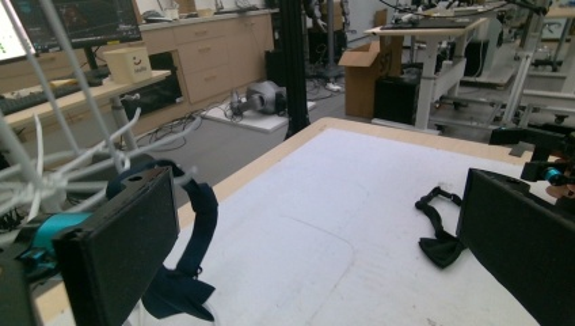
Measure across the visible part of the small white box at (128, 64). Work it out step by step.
True span: about 17.9 cm
Edge pixels: (110, 69), (148, 60)
Apparent span = sqrt((148 - 110)^2 + (69 - 60)^2) = 39 px
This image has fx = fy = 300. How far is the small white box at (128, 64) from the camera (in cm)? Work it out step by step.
Distance from the camera = focal length * true span / apparent span = 300 * 17.9 / 39 = 137.7 cm
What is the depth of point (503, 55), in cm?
356.6
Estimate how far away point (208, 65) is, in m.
2.973
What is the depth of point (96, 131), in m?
1.702
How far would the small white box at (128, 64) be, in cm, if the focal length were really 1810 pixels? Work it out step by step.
Distance from the camera = focal length * true span / apparent span = 1810 * 17.9 / 39 = 830.7 cm
